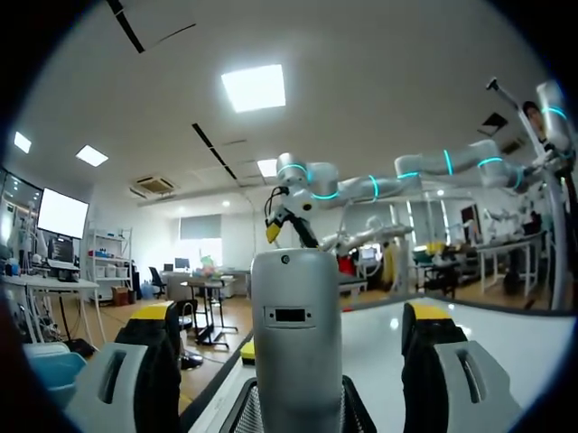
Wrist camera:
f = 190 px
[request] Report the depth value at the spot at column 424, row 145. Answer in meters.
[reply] The camera is 2.586 meters from the spot at column 424, row 145.
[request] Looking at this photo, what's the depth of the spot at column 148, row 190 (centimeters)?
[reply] About 344.2 centimeters from the camera.
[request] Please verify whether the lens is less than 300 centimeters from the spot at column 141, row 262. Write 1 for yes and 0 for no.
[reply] 0
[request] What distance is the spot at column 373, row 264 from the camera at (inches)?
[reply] I'd say 183.3 inches.
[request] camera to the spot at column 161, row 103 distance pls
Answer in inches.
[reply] 56.5 inches, roughly.
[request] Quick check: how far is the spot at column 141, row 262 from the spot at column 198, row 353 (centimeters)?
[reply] 386.4 centimeters or so.
